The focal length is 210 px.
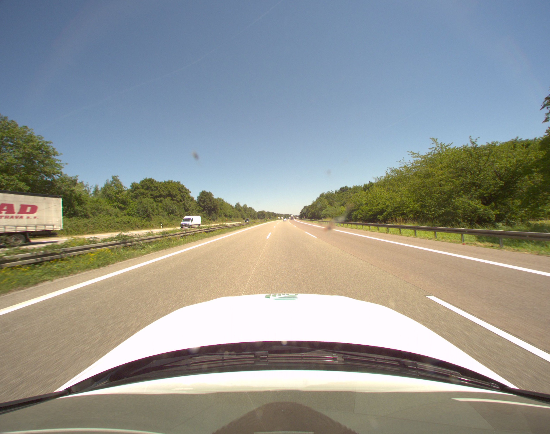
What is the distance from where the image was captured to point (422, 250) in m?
8.81

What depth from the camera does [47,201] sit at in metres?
16.8

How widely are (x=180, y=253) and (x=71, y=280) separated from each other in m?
4.25

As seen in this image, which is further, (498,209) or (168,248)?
(498,209)

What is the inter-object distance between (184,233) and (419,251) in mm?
15043

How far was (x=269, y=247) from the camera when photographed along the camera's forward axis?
1072 cm

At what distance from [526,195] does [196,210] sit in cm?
8131

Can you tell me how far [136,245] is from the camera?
10306 millimetres

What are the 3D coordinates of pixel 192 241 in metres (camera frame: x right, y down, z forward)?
(-6.38, 1.84, 15.17)

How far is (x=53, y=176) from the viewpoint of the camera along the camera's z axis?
26.6 meters

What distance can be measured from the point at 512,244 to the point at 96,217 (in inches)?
1924

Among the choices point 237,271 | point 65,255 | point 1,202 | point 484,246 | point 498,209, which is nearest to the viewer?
point 237,271

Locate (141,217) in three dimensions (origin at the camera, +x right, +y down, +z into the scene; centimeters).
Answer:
(-2973, 46, 4451)

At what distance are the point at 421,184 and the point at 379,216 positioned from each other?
666 cm

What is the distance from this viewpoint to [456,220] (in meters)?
18.4

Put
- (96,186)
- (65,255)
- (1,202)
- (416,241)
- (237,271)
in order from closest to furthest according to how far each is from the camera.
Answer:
(237,271)
(65,255)
(416,241)
(1,202)
(96,186)

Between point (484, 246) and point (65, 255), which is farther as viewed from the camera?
point (484, 246)

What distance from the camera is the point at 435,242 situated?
11171 millimetres

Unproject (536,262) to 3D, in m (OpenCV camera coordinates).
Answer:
(7.92, 1.41, 6.32)

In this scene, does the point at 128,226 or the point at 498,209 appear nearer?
the point at 498,209

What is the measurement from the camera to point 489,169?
1778 cm

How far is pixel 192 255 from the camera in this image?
905 centimetres

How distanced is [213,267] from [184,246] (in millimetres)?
6663
